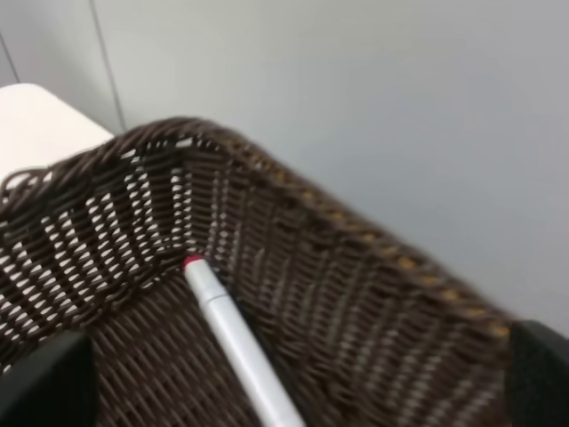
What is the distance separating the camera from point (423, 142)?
1.144 ft

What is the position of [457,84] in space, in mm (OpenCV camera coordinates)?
(98, -75, 313)

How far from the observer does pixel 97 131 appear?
1.790ft

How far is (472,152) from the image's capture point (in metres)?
0.327

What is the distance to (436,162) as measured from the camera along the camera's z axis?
350mm

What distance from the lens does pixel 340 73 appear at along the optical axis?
365 mm

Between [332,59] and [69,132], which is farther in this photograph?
[69,132]

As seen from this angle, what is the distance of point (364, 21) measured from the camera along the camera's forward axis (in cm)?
33.3

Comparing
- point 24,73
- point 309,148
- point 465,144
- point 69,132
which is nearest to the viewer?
point 465,144

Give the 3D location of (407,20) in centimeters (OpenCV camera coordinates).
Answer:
(6.9, -11.2, 31.4)

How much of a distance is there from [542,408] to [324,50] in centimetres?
30.9

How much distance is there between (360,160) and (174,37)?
199mm

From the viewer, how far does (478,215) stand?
346 millimetres

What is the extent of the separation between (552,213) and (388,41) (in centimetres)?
13.9

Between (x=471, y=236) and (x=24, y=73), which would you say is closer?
(x=471, y=236)

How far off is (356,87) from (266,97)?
89 millimetres

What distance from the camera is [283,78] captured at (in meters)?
0.403
